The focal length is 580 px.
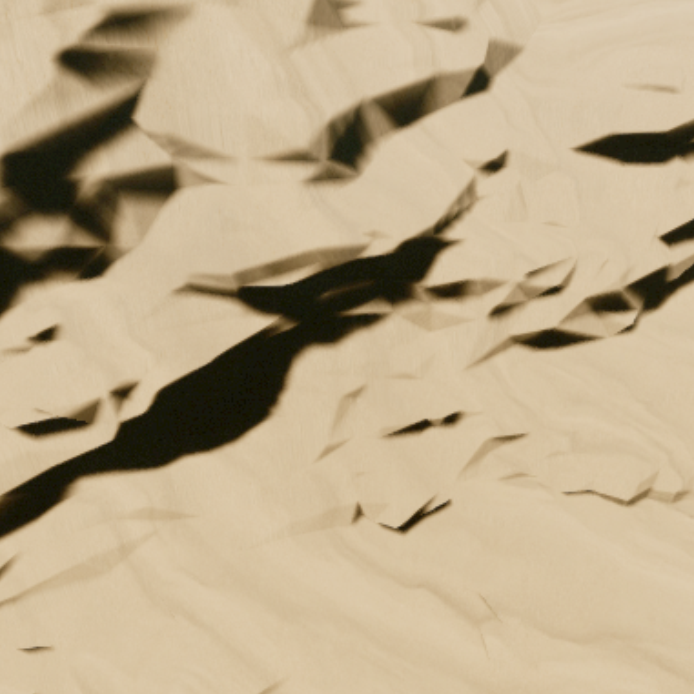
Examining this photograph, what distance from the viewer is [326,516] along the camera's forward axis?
11.0 meters

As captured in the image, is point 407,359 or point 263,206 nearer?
point 263,206

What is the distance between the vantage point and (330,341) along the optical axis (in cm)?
1016

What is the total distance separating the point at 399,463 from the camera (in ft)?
36.2

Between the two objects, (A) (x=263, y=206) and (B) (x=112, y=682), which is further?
(B) (x=112, y=682)

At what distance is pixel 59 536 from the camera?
32.3 feet

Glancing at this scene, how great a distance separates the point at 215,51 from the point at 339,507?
7786 millimetres

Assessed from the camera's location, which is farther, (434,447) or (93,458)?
(434,447)

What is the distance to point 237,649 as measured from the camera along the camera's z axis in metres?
9.97

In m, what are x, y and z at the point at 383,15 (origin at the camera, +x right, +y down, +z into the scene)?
(0.51, -5.07, 9.32)

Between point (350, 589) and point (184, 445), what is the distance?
4.17 meters

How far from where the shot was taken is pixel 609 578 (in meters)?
10.4

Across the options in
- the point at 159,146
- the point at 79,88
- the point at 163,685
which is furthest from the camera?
the point at 163,685

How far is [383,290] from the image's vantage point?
398 inches

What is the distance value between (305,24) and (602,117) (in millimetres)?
5230

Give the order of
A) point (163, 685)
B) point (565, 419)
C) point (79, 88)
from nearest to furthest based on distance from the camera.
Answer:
1. point (79, 88)
2. point (163, 685)
3. point (565, 419)

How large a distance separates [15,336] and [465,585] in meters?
8.97

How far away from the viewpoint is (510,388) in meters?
11.4

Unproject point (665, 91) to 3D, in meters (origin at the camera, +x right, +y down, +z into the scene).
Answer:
(5.16, -4.14, 10.23)

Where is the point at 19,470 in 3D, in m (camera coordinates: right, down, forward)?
(-5.41, 2.05, 9.09)

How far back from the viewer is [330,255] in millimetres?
8809

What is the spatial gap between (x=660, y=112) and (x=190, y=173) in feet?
25.2

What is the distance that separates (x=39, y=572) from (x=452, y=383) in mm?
8169
